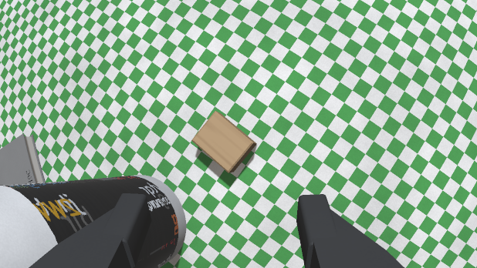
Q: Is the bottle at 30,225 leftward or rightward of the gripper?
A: Pretty sure it's left.
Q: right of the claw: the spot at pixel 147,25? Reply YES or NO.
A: NO.
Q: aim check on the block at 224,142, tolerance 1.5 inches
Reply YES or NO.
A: YES.
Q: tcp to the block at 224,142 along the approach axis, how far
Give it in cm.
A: 8.9 centimetres.
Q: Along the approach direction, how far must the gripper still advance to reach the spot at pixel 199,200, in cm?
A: The spot at pixel 199,200: 8.8 centimetres.
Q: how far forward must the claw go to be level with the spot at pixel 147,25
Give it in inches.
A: Approximately 6.1 inches.
